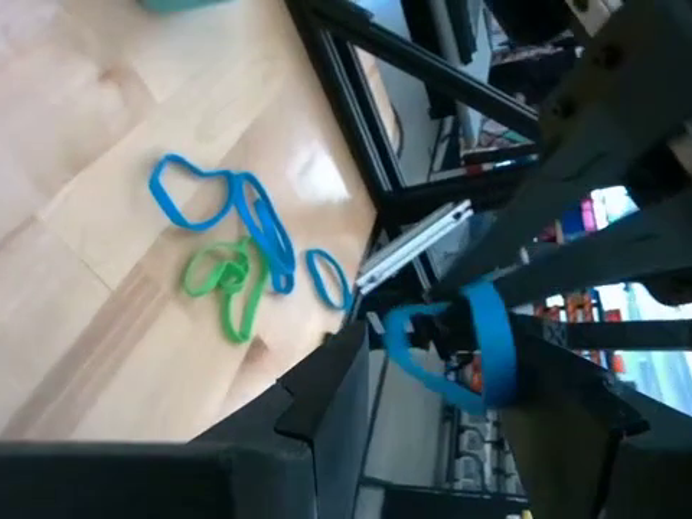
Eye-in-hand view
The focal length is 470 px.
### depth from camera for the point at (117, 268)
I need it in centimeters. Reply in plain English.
The distance from the camera to the point at (117, 268) comes out to 22.8 centimeters.

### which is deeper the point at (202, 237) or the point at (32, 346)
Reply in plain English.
Of the two, the point at (202, 237) and the point at (32, 346), the farther is the point at (202, 237).

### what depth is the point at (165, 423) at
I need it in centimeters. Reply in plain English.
The point at (165, 423) sits 24.1 centimeters from the camera.

